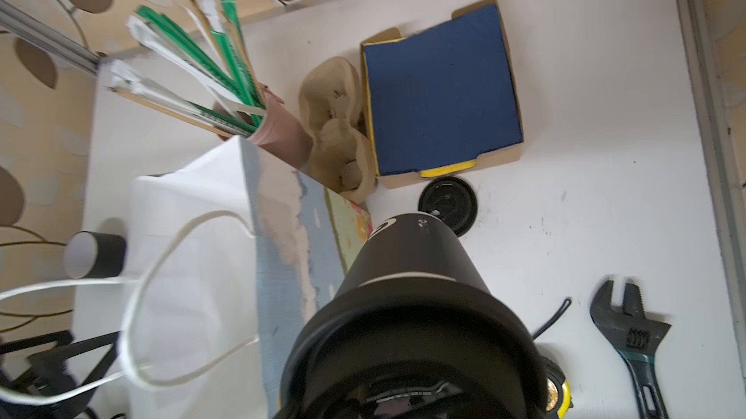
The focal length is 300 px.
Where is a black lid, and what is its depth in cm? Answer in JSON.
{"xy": [447, 199], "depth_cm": 43.7}
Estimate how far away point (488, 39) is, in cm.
41.7
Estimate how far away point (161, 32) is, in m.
0.35
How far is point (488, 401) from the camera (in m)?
0.07
